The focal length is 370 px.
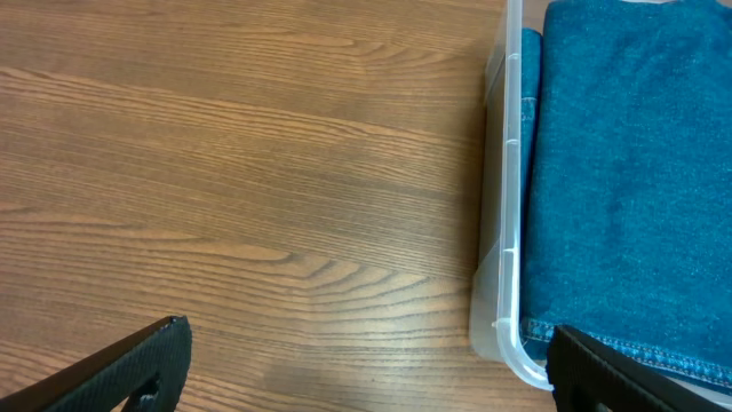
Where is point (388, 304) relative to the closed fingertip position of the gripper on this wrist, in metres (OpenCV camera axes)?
(0.020, 0.057, 0.249)

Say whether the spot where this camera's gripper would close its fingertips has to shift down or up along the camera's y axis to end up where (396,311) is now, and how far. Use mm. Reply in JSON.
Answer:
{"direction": "down", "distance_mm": 63}

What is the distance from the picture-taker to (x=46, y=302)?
0.33 m

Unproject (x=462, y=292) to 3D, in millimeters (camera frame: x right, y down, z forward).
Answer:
(89, 81, 351)

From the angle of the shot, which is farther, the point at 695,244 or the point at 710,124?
the point at 710,124

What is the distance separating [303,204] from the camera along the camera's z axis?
380mm

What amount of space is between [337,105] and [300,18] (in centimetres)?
14.8

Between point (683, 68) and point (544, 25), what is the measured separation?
0.11m

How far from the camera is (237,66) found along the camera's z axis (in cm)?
44.6

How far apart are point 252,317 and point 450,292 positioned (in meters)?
0.18

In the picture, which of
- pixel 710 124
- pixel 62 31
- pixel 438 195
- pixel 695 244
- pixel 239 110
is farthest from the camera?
pixel 62 31

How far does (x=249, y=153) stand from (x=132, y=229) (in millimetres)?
137

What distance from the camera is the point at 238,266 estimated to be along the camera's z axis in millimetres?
353

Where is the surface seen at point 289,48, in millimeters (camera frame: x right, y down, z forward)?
(-97, -197, 461)

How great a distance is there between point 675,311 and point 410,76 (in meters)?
0.34

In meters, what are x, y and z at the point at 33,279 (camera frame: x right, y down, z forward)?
(-0.311, 0.067, 0.341)

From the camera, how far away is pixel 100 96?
42.3 cm

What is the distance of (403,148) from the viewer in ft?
1.35

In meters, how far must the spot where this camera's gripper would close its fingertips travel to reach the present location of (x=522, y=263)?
0.20

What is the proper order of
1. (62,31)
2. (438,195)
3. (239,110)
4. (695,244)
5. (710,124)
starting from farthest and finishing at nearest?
1. (62,31)
2. (239,110)
3. (438,195)
4. (710,124)
5. (695,244)

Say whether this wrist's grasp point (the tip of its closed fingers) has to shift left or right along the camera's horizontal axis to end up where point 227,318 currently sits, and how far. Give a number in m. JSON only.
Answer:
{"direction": "left", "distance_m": 0.127}

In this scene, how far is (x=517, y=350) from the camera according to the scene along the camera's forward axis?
0.715 ft

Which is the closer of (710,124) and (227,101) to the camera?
(710,124)

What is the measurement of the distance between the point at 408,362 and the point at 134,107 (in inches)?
15.86

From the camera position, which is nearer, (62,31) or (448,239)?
(448,239)

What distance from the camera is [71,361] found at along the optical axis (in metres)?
0.32

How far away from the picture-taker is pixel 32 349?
31.9 cm
